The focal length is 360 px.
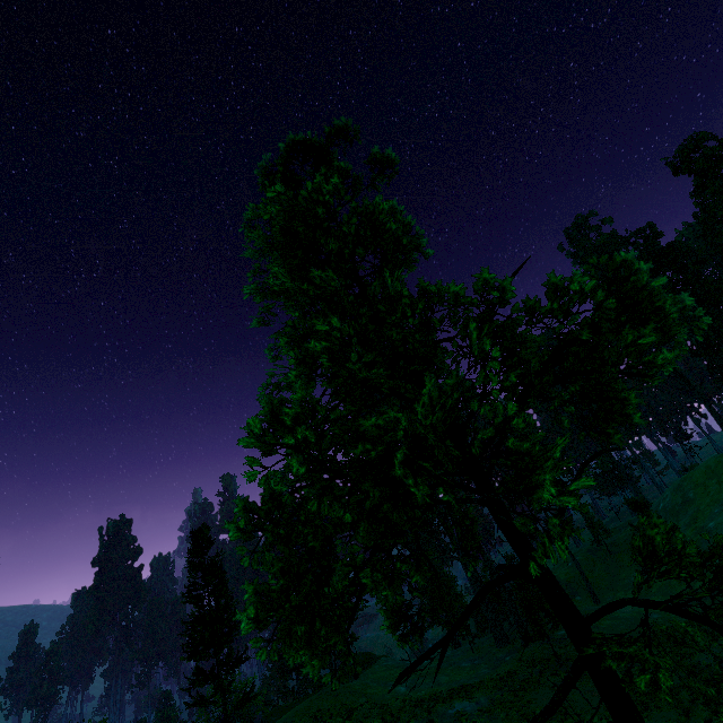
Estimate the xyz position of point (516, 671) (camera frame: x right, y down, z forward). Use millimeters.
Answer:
(12038, 24032, 28016)

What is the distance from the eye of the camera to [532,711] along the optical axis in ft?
76.1

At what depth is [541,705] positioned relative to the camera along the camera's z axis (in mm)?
23359

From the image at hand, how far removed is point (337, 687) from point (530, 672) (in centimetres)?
3086

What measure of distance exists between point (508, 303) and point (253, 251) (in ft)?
24.7

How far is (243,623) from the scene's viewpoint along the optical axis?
14.8 feet

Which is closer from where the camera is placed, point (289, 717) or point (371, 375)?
point (371, 375)

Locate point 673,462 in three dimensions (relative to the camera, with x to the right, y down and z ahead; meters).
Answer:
(67.34, 21.80, 77.94)

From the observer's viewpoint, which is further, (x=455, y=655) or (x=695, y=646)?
(x=455, y=655)

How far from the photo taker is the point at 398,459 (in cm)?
367

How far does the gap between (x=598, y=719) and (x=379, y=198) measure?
30.1 m

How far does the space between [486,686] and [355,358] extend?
113 ft

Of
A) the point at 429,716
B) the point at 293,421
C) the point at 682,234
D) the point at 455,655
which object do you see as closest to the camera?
the point at 293,421

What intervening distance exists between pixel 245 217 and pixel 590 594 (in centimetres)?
6026

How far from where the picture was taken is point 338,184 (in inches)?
280

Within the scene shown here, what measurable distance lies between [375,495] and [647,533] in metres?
3.94

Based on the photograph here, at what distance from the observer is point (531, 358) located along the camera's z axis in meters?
5.95

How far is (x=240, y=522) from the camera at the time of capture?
186 inches

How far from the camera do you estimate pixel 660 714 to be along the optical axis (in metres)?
18.5

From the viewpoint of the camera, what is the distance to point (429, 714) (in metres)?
26.2

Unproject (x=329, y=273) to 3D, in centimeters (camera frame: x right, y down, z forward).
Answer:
(-55, -150, 621)

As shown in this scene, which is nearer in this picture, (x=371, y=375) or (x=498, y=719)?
(x=371, y=375)

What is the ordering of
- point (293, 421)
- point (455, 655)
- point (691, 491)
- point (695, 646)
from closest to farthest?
point (293, 421) → point (695, 646) → point (455, 655) → point (691, 491)
